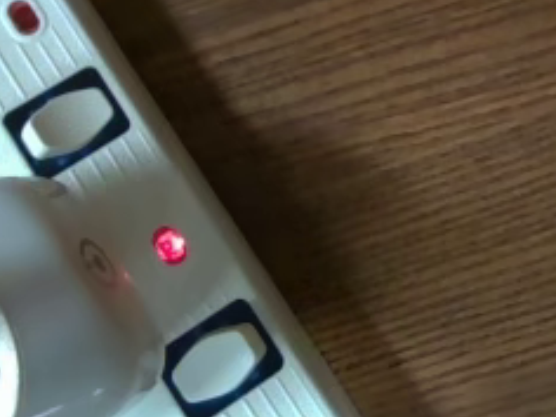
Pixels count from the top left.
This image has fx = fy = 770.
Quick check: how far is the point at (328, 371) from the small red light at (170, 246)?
My estimate is 4.3 cm.

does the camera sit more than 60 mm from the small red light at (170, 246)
yes

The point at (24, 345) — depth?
Roughly 11.2 cm from the viewpoint.

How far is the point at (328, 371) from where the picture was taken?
About 16.2 cm from the camera.

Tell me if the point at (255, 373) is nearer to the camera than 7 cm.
no

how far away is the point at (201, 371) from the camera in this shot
Estimated at 14.4 cm.

